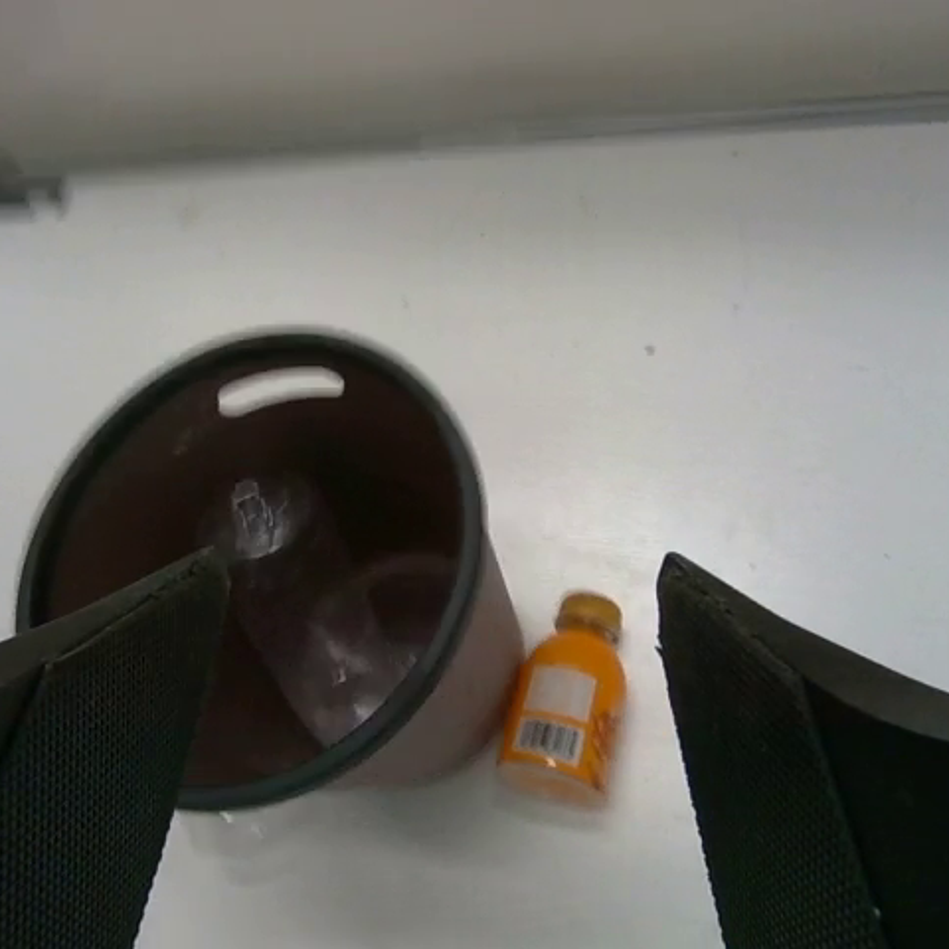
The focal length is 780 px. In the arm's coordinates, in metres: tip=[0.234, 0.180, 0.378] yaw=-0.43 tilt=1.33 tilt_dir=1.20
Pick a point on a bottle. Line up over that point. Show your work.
Bottle: at (572, 687)
Spot straight below the gripper: (586, 749)
Offset right in the picture ≈ -0.006 m
Offset up in the picture ≈ 0.034 m
Picture right, in the arm's axes = (cos(yaw), sin(yaw)) = (cos(-0.43), sin(-0.43)) = (0.909, -0.417)
Picture up, in the arm's axes = (-sin(yaw), cos(yaw)) = (0.417, 0.909)
Move = offset right · picture right + offset up · picture up = -0.006 · (0.909, -0.417) + 0.034 · (0.417, 0.909) = (0.009, 0.033) m
New position = tip + move = (0.234, 0.180) + (0.009, 0.033) = (0.243, 0.213) m
Distance to move = √(0.009² + 0.033²) = 0.034 m
Already lined up (within 0.02 m)? 0.034 ≥ 0.02, so no
